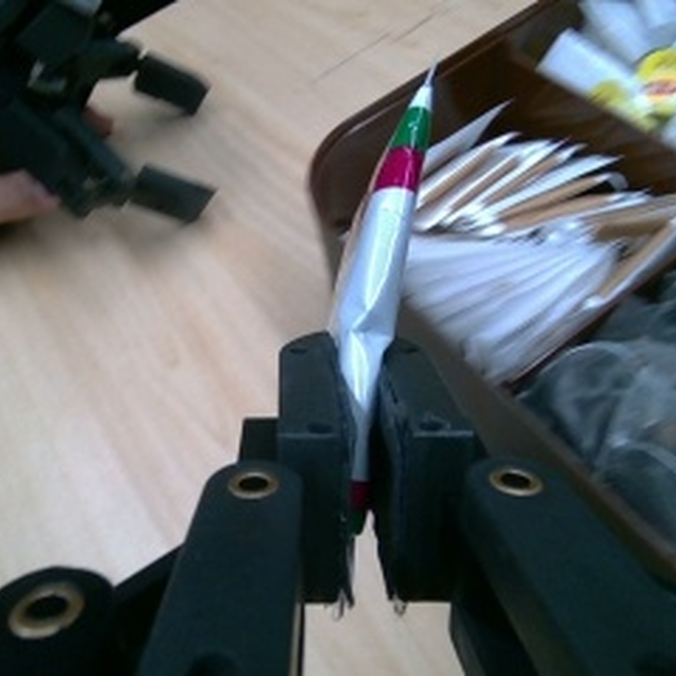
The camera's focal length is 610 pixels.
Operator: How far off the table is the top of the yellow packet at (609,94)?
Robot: Its top is 0.047 m up.
